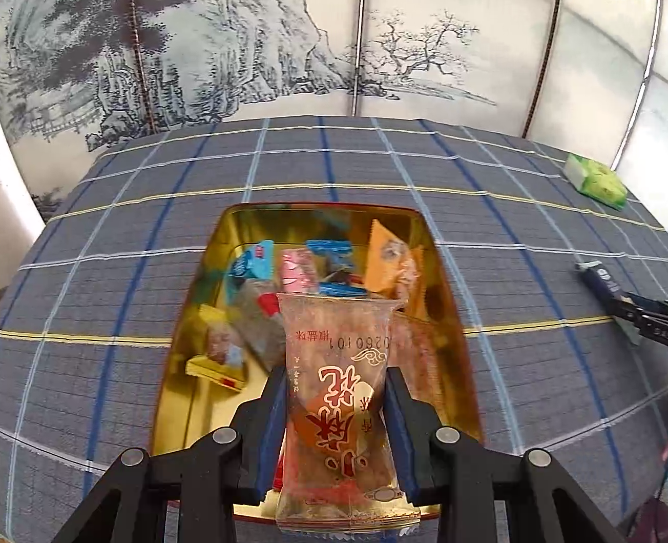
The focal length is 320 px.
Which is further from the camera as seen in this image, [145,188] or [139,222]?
[145,188]

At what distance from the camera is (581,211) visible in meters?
0.42

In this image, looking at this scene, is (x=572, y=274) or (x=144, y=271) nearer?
(x=144, y=271)

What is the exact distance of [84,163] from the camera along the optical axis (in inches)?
24.18

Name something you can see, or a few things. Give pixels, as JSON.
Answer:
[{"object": "clear snack packet", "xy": [339, 408]}, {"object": "open tin", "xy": [447, 275]}]

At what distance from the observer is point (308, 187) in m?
0.38

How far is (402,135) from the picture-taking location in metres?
0.53

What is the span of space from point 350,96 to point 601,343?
2.313 feet

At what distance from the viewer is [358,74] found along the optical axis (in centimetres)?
64.0

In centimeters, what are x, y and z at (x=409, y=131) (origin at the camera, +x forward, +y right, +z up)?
(55.0, 14.2, 26.9)

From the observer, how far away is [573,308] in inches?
10.44

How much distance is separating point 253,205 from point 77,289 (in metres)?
0.22

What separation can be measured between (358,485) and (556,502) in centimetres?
6.9

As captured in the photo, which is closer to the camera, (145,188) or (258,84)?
(145,188)

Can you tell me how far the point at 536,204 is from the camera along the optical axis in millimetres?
407

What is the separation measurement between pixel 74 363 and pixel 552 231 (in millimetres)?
572

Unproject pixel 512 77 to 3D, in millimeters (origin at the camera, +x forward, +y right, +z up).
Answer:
(616, 460, 522)

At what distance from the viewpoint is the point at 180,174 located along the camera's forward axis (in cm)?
41.4
